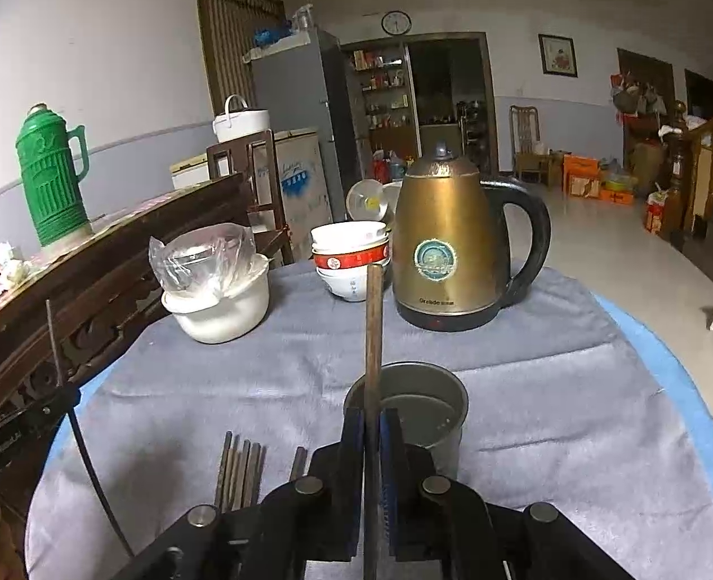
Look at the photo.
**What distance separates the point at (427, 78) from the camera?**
395.4 cm

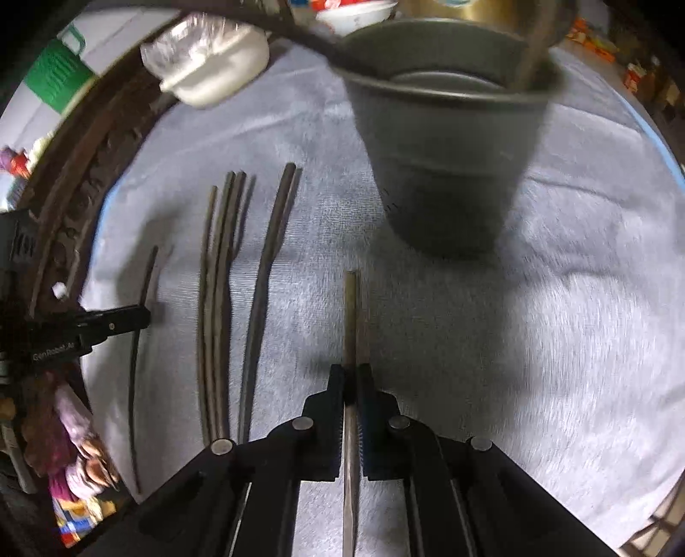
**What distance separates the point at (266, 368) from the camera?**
14.4 cm

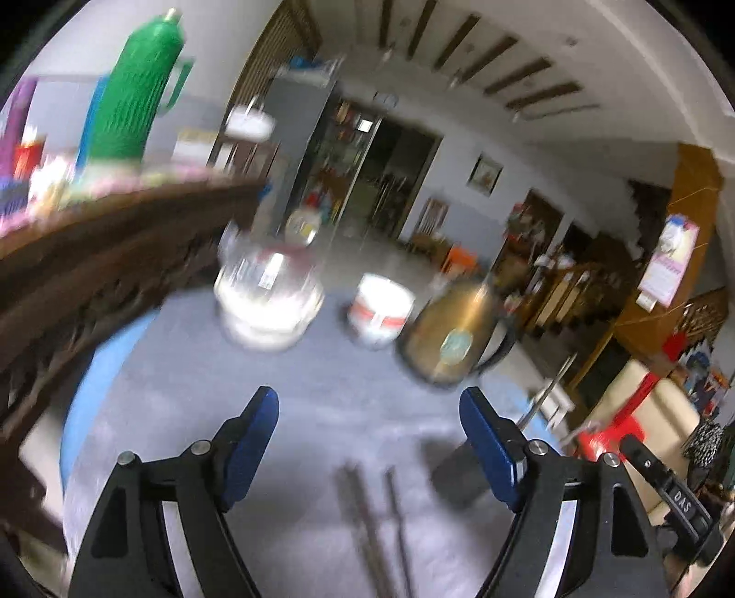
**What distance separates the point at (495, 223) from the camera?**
433.2 cm

